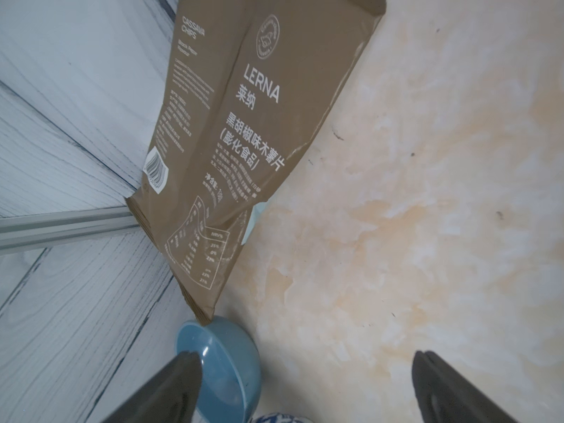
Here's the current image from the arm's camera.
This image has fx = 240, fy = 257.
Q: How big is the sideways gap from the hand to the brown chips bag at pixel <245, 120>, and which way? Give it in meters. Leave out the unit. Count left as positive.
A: 0.041
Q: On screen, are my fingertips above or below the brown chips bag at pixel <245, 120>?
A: below
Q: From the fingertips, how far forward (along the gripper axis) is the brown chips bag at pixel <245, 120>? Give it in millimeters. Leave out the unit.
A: 137
